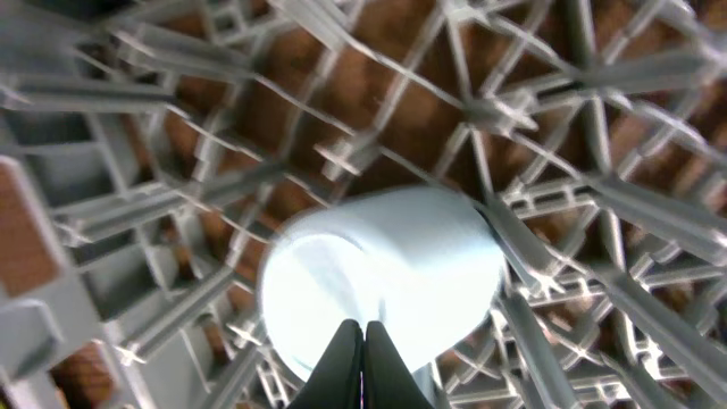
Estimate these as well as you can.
Input: Find the cup and give the pixel.
Output: (386, 267)
Input: Less than 300 millimetres between the lens and pixel (471, 384)? (yes/no)
Output: Yes
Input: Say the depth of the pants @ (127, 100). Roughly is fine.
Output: Not found
